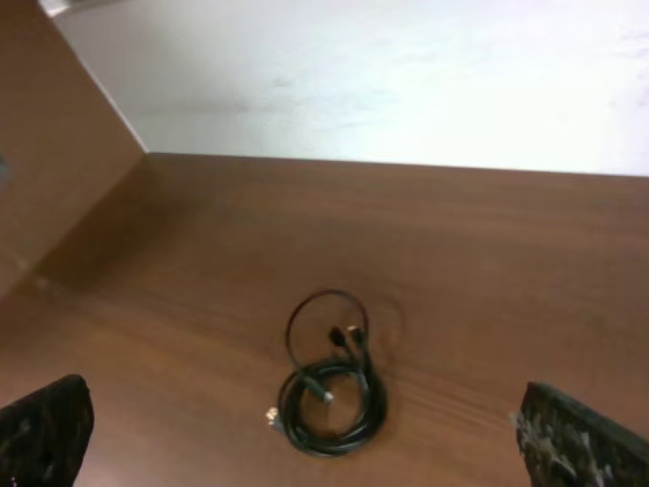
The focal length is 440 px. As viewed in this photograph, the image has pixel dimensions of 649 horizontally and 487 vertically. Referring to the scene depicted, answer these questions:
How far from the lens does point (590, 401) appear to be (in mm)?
461

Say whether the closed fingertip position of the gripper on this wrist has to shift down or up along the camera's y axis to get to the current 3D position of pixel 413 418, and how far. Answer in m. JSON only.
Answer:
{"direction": "down", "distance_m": 0.164}

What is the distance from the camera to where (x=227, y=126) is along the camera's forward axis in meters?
0.95

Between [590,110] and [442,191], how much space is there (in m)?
0.23

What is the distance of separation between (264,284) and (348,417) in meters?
0.26

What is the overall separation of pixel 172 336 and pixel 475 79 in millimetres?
602

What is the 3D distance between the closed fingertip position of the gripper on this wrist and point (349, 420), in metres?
0.46

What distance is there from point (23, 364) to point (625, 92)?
3.310 feet

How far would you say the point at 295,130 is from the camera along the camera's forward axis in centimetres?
87.3

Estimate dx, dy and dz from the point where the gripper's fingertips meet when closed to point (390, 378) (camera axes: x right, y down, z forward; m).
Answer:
(0.083, 0.130, 0.445)

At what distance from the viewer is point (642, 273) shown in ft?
1.77

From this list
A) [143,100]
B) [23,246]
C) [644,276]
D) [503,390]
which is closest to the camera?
[503,390]

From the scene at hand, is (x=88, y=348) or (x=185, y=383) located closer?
(x=185, y=383)

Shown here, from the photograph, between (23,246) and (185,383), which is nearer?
(185,383)

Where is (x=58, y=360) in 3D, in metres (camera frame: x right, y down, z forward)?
(-0.451, 0.198, 0.723)

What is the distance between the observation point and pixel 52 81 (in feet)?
3.07

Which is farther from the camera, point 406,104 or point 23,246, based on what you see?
point 23,246

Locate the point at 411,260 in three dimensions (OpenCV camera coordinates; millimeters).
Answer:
(128, 25, 656)

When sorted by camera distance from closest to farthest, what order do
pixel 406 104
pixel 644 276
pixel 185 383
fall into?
pixel 644 276, pixel 185 383, pixel 406 104

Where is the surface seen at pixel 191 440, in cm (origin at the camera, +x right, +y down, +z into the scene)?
(-17.2, 25.3, 55.7)

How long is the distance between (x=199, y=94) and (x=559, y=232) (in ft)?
2.37

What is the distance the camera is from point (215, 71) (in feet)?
2.77

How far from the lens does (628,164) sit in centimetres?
64.0

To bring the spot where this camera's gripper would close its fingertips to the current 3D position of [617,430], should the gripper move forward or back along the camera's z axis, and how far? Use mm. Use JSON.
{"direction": "back", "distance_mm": 22}

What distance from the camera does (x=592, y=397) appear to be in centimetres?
46.4

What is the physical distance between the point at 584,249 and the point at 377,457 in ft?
1.24

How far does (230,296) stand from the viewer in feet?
2.33
